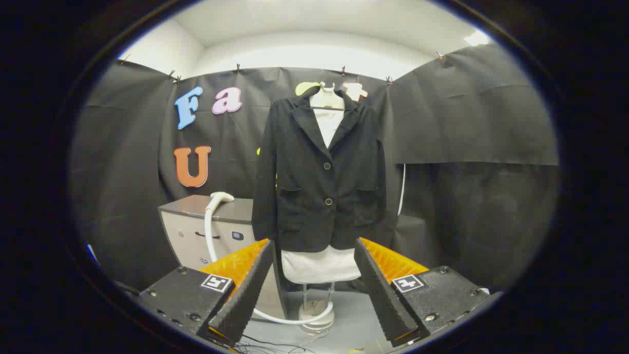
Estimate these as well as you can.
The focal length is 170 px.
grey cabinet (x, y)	(186, 240)
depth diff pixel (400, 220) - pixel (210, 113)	173 mm.
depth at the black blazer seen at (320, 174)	539 mm.
